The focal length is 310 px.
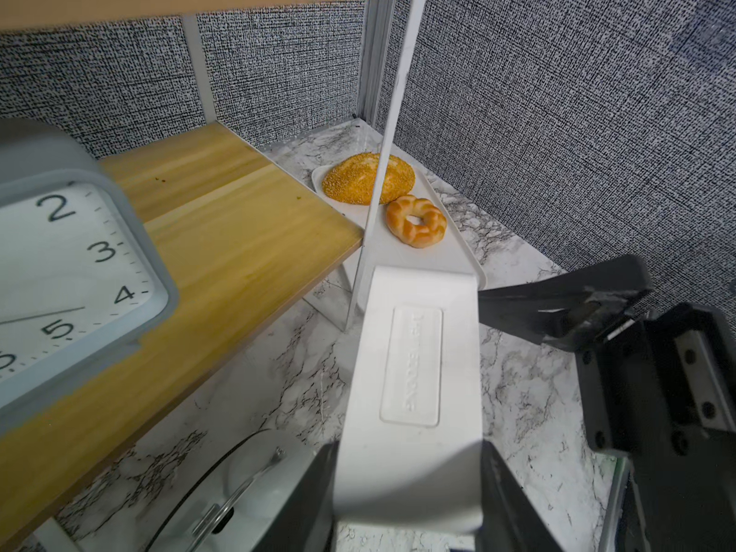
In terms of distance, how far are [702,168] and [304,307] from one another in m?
0.585

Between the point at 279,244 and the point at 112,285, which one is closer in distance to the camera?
the point at 112,285

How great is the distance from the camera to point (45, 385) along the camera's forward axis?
0.167 metres

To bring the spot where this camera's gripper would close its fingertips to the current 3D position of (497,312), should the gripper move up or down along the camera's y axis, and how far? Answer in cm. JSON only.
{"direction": "up", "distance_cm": 3.3}

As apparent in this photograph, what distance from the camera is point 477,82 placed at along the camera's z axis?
21.60 inches

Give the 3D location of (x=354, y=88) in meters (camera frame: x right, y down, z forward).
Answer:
(-0.025, -0.391, 0.699)

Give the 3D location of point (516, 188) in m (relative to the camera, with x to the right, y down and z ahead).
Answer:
(0.300, -0.163, 0.589)

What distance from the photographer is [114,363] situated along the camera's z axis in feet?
0.603

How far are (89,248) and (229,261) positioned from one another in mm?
84

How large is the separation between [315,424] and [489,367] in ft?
0.758

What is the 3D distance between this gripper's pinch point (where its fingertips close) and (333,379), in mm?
275

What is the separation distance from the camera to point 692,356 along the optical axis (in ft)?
0.357

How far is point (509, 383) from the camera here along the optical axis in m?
0.391

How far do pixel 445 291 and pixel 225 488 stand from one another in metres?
0.182

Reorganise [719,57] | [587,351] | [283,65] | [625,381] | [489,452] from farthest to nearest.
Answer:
[283,65] > [719,57] > [587,351] > [625,381] > [489,452]

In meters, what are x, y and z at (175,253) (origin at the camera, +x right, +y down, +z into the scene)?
(-0.129, -0.014, 0.226)

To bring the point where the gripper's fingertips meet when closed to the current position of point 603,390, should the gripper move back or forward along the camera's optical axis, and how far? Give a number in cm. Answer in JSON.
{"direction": "forward", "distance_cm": 4.1}

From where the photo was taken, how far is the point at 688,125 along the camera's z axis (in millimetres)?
384

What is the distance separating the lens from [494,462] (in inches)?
3.05

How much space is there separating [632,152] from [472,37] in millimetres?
318

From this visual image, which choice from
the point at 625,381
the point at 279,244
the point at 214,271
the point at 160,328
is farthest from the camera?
the point at 279,244

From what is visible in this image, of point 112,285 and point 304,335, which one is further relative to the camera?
point 304,335

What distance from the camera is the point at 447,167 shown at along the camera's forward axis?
2.194 feet

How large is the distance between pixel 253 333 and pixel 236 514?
0.326 ft

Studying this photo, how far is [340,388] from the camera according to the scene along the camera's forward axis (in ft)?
1.161

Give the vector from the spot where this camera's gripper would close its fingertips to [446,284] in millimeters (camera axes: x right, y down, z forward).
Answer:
(17, -49, 13)

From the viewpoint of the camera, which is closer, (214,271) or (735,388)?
(735,388)
